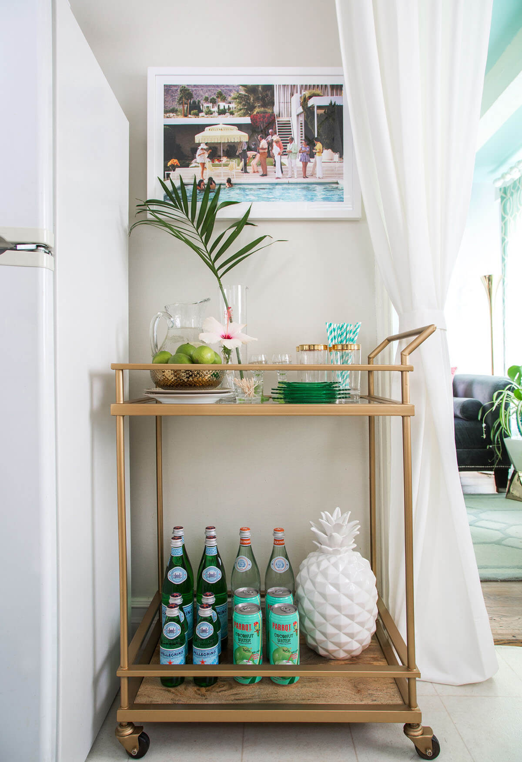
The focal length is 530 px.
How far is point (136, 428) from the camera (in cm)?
141.7
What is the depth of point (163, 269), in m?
1.420
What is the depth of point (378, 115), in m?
1.230
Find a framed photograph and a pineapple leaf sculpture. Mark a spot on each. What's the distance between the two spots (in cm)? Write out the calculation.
Framed photograph: at (255, 139), depth ≈ 138.6 cm
Pineapple leaf sculpture: at (336, 589), depth ≈ 113.5 cm
Difference across the image ≈ 108.8 cm
Depth difference = 138.6 - 113.5 = 25.1 cm
Straight-line distance = √(difference across the image² + depth difference²) = √(108.8² + 25.1²) = 111.7 cm
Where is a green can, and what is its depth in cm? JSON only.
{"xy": [248, 638], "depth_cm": 108.4}
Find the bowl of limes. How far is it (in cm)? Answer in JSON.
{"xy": [191, 370], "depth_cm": 108.7}
